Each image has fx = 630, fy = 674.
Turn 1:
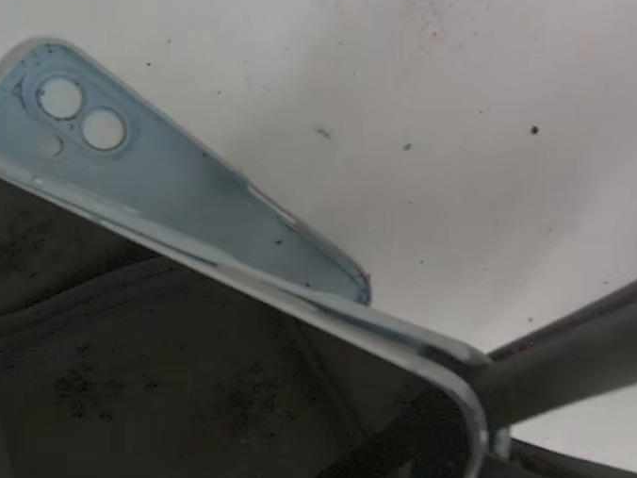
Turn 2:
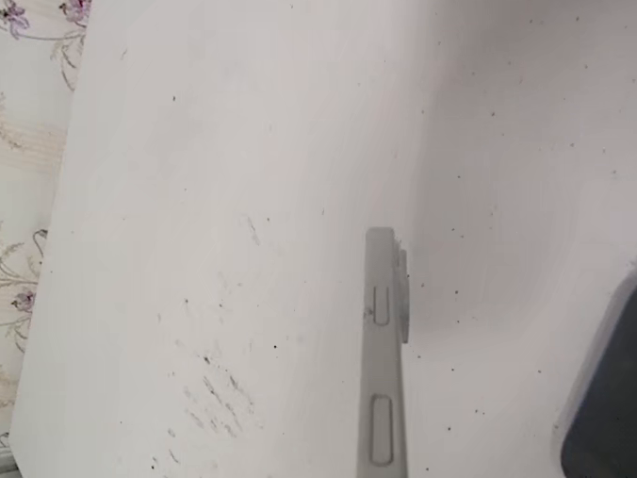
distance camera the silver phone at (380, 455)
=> Around 3.9 inches
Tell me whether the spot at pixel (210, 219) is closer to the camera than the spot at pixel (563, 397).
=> No
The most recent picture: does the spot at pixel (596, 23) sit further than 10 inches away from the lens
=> No
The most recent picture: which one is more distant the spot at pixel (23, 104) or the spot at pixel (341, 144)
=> The spot at pixel (23, 104)
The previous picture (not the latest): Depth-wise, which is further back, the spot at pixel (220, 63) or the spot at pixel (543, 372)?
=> The spot at pixel (220, 63)
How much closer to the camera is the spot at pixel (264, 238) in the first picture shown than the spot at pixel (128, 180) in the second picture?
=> 7.1 inches
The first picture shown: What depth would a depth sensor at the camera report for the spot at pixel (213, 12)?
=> Around 11.1 inches
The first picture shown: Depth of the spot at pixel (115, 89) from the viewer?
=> Around 10.4 inches
